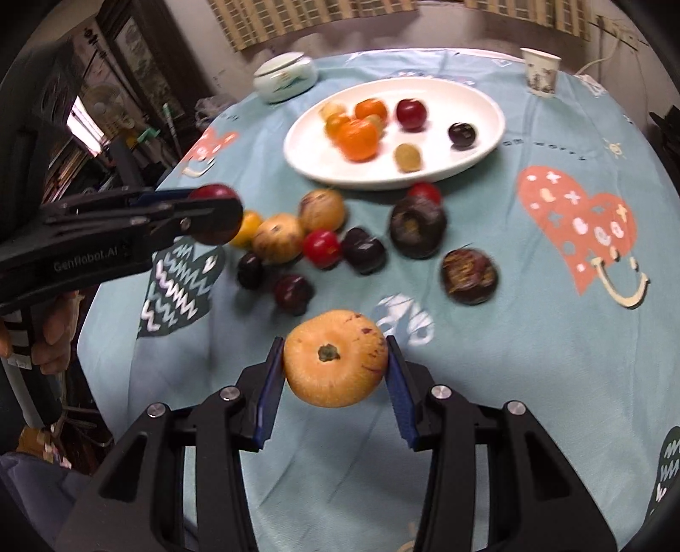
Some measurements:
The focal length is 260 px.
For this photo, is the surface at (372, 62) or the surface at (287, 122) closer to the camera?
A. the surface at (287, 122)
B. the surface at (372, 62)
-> A
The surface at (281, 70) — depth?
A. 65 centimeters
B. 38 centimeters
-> B
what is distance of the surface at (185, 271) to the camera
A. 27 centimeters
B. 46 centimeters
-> A
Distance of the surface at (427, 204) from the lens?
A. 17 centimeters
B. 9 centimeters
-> A
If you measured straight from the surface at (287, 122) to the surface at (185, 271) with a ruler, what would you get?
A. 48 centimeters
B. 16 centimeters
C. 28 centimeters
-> C
